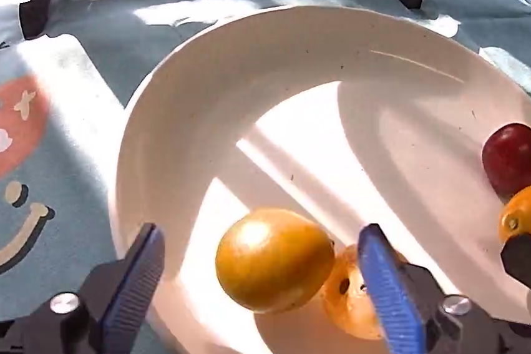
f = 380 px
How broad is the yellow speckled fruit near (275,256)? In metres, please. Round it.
~0.04 m.
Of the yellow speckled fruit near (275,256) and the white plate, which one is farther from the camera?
The white plate.
